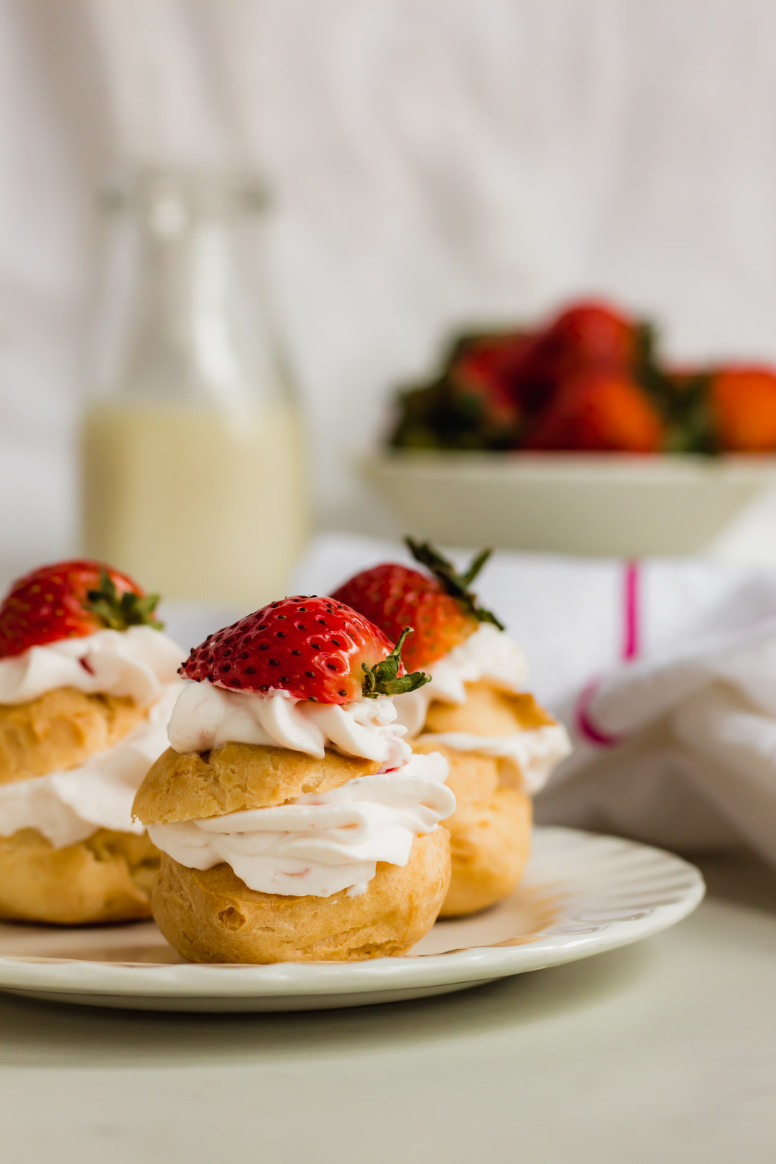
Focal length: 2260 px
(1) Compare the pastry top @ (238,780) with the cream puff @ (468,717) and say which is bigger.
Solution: cream puff
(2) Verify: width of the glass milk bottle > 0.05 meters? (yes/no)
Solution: Yes
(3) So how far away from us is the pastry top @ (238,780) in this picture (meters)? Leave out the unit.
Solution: 0.408
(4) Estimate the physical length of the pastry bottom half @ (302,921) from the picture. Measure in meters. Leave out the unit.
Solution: 0.052
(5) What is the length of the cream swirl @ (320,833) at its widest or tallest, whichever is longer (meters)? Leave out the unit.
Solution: 0.051
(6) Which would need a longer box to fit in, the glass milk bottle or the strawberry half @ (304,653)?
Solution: glass milk bottle
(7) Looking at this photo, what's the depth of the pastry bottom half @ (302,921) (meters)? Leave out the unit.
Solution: 0.408
